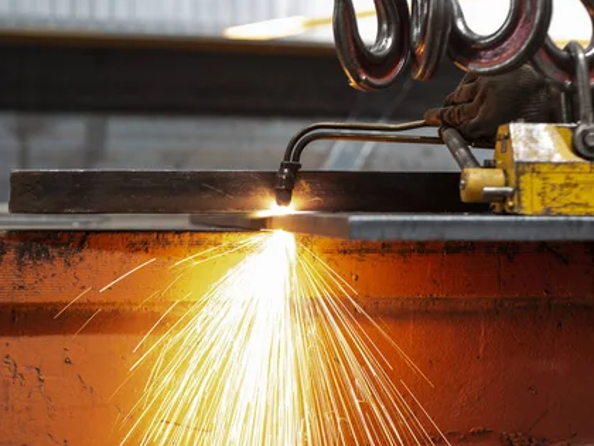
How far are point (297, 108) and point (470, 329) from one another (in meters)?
2.20

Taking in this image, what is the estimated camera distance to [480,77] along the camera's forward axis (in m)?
1.46

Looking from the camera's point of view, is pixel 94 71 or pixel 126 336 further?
pixel 94 71

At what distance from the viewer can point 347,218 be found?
1017 millimetres

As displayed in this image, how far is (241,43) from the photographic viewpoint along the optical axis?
332 centimetres

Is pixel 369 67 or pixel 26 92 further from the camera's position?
pixel 26 92

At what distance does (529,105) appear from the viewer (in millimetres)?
1483

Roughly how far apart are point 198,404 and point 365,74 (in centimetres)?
75

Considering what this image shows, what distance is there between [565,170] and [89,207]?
884 millimetres

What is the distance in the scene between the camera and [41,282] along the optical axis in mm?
1443

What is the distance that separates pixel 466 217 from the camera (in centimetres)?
106

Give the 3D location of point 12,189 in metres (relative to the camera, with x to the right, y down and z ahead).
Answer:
(-0.57, -0.07, 1.46)

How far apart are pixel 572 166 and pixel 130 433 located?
3.26 ft

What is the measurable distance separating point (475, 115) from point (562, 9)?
82.6 inches

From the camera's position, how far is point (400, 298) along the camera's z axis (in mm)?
1577

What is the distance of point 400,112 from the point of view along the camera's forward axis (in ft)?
12.1

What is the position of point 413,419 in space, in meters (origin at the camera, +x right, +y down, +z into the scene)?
(0.25, 0.42, 1.60)

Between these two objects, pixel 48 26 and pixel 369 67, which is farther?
pixel 48 26

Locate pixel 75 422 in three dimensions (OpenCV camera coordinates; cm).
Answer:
(-45, 41, 149)

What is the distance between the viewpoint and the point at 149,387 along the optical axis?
1519 mm

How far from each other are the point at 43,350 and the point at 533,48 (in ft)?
3.60
